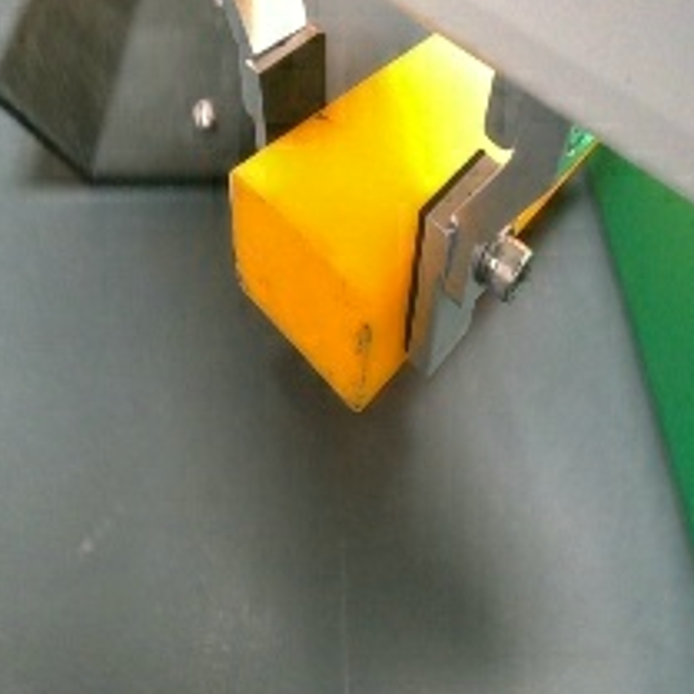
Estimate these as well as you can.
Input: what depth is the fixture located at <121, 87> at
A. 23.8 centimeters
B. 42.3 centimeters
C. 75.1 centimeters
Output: A.
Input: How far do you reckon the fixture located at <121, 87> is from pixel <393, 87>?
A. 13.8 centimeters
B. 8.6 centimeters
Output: A.
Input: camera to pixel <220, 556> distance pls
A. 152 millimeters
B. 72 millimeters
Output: A.
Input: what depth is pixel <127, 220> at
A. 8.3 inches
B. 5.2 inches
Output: A.
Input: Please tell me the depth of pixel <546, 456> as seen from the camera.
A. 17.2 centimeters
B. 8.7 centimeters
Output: A.
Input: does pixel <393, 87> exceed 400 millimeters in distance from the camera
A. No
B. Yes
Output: A.
